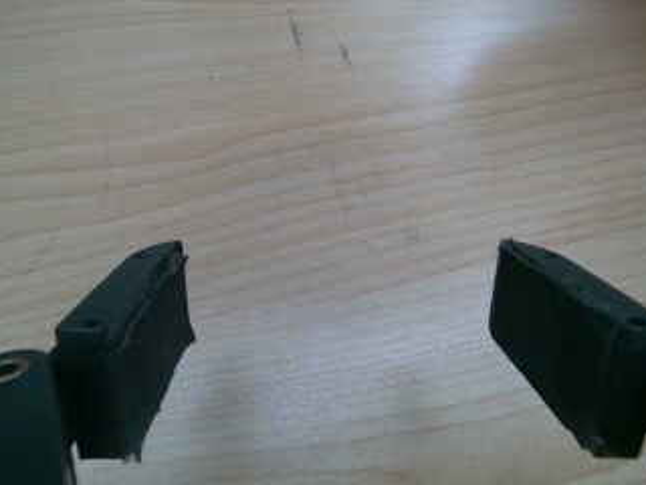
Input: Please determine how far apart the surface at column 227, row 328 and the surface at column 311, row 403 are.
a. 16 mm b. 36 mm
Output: b. 36 mm
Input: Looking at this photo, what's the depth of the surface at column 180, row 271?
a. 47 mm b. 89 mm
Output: b. 89 mm
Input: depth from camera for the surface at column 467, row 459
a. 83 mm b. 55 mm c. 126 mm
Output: c. 126 mm
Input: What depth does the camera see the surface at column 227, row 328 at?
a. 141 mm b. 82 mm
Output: a. 141 mm
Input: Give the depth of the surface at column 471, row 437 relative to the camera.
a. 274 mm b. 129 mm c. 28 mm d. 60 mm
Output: b. 129 mm
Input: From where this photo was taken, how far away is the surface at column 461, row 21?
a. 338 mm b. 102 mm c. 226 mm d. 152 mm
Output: c. 226 mm
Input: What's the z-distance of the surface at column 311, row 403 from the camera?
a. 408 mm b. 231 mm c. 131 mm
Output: c. 131 mm
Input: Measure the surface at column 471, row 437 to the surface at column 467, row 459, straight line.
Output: 6 mm
